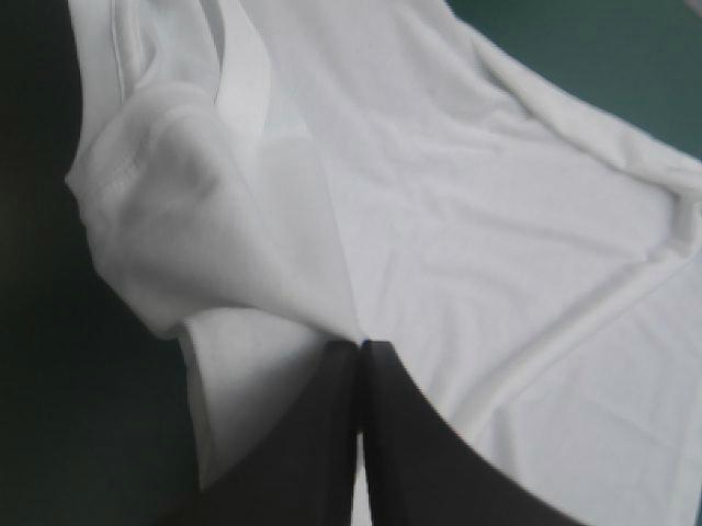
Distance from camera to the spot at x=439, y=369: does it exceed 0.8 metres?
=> nope
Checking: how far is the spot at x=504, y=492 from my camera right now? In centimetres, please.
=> ~6.5 centimetres
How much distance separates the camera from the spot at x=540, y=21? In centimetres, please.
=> ~52.7 centimetres
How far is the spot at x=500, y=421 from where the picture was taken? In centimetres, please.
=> ~38.3 centimetres
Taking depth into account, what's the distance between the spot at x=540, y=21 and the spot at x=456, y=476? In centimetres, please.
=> ~54.4 centimetres
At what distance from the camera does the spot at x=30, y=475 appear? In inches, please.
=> ~12.1 inches
